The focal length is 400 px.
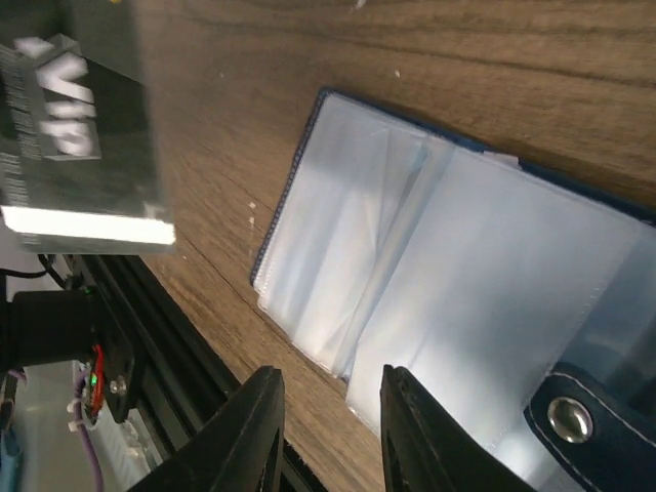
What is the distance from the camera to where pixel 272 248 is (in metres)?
0.183

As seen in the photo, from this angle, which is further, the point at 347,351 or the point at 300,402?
the point at 300,402

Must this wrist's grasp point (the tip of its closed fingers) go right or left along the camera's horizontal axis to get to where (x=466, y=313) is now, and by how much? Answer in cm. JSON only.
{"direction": "right", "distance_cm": 4.0}

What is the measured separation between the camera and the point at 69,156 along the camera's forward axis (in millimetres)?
111

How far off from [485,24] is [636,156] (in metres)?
0.064

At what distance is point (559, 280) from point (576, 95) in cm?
5.3

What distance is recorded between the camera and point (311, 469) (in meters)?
0.177

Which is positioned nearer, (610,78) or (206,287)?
(610,78)

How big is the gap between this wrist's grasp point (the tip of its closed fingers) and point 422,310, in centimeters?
4.7

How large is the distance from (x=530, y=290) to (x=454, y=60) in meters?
0.083

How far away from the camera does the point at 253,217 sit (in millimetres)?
217

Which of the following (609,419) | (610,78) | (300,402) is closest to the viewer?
(609,419)

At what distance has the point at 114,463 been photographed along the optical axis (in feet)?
1.079

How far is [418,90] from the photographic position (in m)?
0.148

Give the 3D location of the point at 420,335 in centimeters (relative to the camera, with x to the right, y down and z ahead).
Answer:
(3.1, 2.9, 12.9)

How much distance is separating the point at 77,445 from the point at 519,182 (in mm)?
487

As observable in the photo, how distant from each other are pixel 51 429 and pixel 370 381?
1.702 ft

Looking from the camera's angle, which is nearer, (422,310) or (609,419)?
(609,419)

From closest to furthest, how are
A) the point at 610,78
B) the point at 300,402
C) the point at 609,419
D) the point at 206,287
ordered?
the point at 609,419
the point at 610,78
the point at 300,402
the point at 206,287

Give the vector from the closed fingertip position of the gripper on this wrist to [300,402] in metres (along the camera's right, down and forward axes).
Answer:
(-0.013, 0.038, 0.089)

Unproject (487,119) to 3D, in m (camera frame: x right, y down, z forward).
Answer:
(0.052, -0.041, 0.129)

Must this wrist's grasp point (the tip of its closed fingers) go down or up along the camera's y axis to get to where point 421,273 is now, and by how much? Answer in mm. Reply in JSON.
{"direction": "up", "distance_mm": 26}

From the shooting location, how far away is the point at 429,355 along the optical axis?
126mm

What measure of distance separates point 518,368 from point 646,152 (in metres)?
0.064

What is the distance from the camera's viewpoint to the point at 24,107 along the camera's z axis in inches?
4.18

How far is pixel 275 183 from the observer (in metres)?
0.205

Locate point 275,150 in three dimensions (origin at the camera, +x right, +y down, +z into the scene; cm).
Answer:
(-2.6, -4.9, 20.6)
